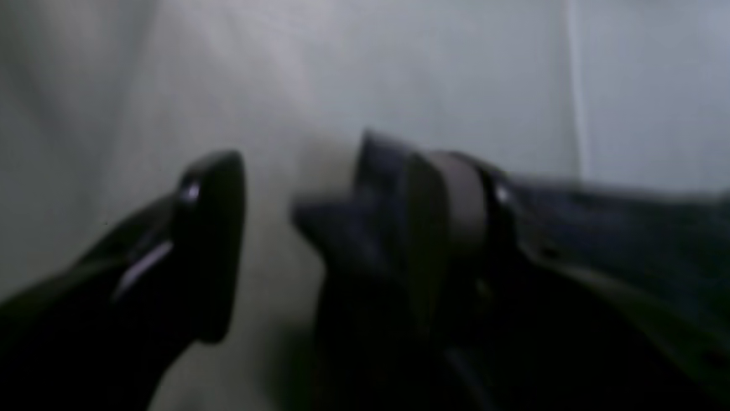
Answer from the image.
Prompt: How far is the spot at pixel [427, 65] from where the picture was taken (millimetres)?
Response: About 254 millimetres.

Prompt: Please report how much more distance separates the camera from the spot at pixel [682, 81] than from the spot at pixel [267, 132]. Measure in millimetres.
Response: About 103 millimetres.

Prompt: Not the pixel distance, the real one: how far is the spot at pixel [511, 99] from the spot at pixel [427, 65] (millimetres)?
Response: About 52 millimetres.

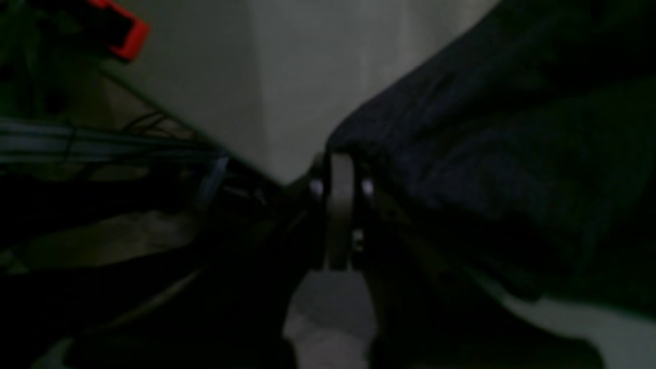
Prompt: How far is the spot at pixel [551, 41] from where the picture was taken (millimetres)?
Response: About 145 millimetres.

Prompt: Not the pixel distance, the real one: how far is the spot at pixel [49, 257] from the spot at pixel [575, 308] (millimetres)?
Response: About 1664 millimetres.

